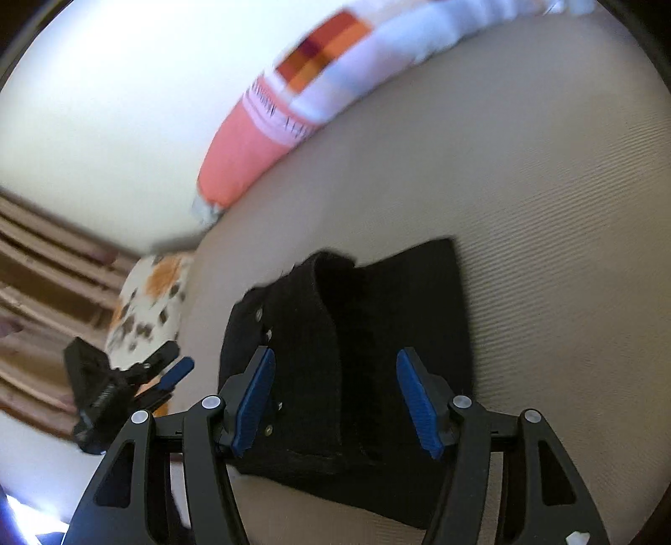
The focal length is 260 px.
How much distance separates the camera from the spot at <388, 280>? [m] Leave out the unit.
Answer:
0.194
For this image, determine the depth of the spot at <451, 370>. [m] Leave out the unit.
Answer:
0.139
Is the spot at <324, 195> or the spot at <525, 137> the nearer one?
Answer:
spot at <525, 137>
